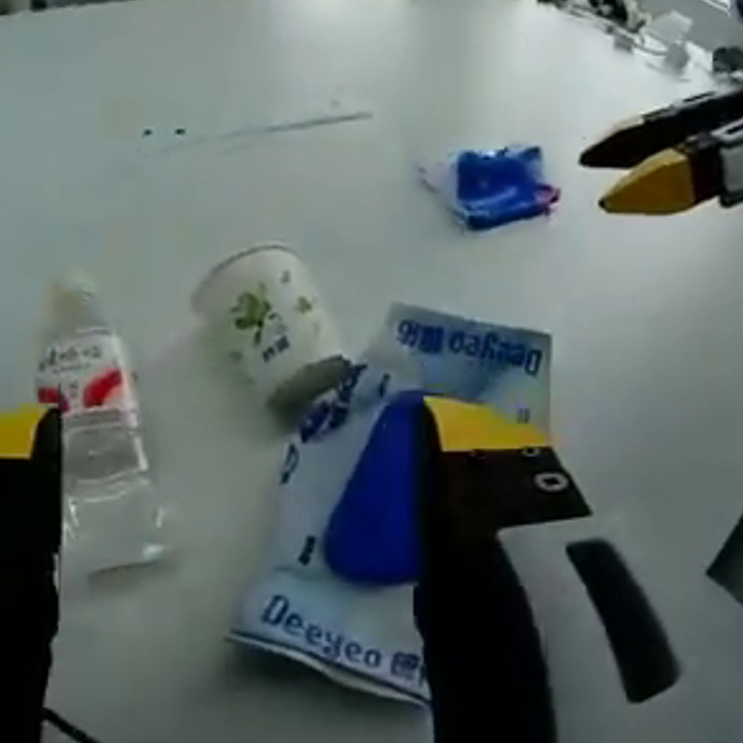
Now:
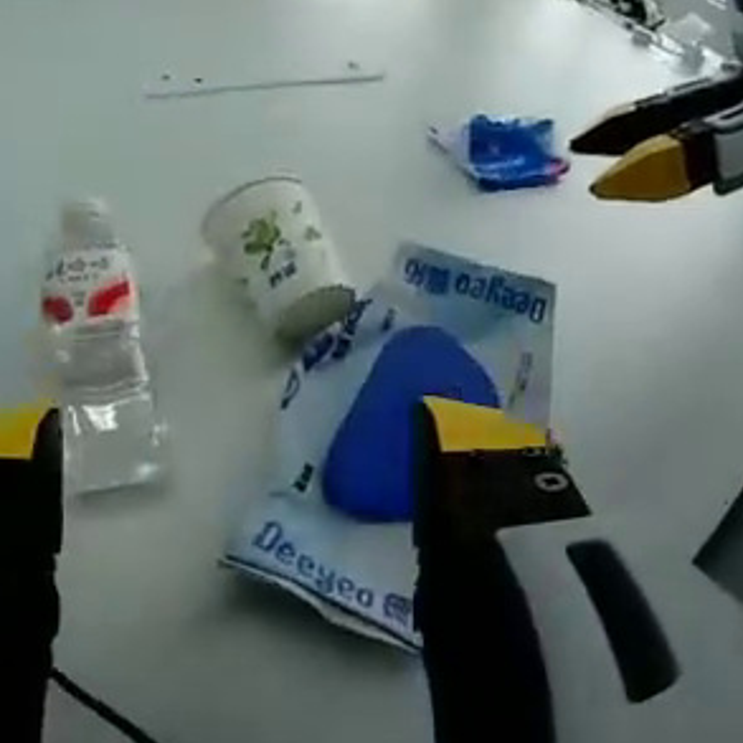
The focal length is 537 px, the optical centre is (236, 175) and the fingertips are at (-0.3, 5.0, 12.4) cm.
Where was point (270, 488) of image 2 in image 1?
[274, 563]
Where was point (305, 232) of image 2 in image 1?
[296, 303]
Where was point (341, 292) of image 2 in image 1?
[335, 363]
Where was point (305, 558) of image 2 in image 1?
[312, 628]
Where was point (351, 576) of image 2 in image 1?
[358, 640]
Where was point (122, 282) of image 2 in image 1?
[115, 371]
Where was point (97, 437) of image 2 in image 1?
[100, 522]
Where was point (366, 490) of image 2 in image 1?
[370, 554]
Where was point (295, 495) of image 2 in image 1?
[300, 568]
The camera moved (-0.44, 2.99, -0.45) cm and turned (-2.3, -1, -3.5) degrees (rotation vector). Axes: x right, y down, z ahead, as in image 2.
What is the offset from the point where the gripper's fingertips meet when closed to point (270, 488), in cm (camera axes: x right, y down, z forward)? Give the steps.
Same point in image 1: (274, 563)
Lens distortion: too large to triangulate
Depth ≈ 19.8 cm
Right of the camera ≈ 1.4 cm
Down from the camera ≈ 13.1 cm
Offset = (right, down, depth) − fingertips = (1.4, 13.1, 19.8) − (-0.3, 5.0, 12.4) = (1.7, 8.1, 7.4) cm
Between the fingers? no
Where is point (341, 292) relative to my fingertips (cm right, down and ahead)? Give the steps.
Same point in image 1: (335, 363)
Lens distortion: too large to triangulate
Depth ≈ 27.7 cm
Right of the camera ≈ 5.5 cm
Down from the camera ≈ 6.2 cm
Offset = (right, down, depth) − fingertips = (5.5, 6.2, 27.7) − (-0.3, 5.0, 12.4) = (5.8, 1.2, 15.3) cm
Between the fingers? no
